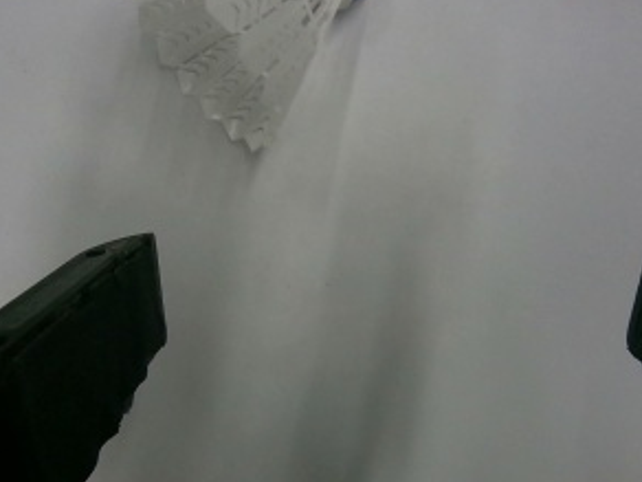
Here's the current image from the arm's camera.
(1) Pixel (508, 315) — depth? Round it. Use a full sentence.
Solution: By my estimate, pixel (508, 315) is 7 inches from the camera.
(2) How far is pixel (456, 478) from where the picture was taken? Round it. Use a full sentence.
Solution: The distance between the lens and pixel (456, 478) is 7 inches.
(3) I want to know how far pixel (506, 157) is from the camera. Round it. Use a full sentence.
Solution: The range from the camera to pixel (506, 157) is 7 inches.
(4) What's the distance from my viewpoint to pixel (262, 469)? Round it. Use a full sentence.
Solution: Relative to the camera, pixel (262, 469) sits at a depth of 7 inches.
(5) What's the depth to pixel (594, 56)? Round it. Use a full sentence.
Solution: The range from the camera to pixel (594, 56) is 7 inches.
